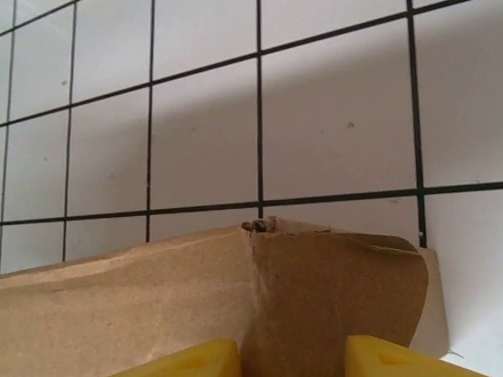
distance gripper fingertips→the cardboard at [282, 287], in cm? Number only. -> 1.5
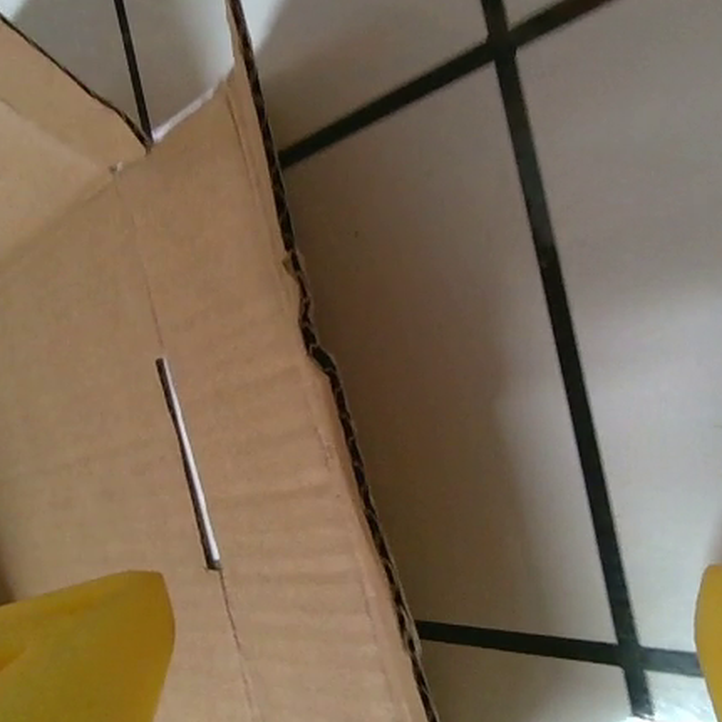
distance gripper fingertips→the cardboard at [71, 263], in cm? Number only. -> 16.4
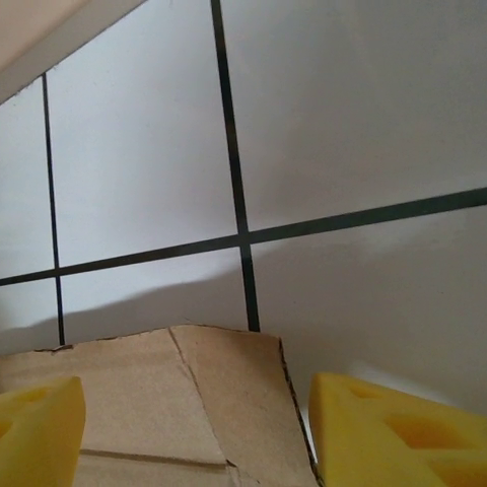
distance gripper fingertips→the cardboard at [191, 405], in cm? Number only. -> 5.0
